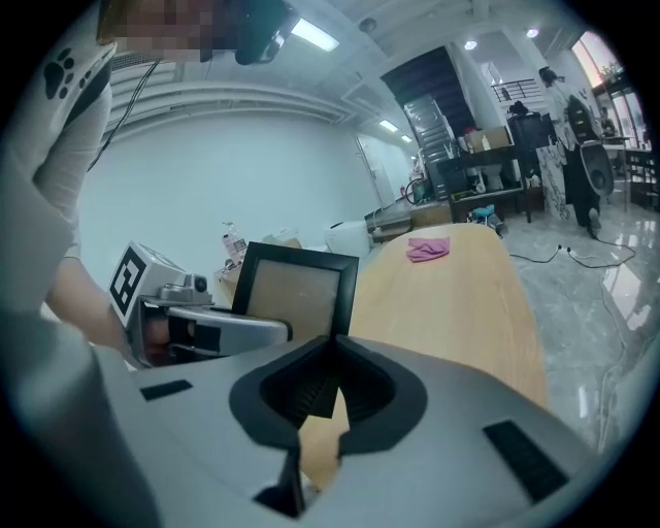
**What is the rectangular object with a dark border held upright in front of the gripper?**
It looks like a picture frame.

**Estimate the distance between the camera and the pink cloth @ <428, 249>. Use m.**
0.51

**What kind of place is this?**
It is a large indoor room that looks like a workshop or office, with white walls and a shiny tiled floor.

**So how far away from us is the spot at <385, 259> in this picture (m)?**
0.63

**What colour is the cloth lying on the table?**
Pink.

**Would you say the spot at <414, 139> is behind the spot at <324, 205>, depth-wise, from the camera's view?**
yes

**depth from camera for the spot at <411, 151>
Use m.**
5.24

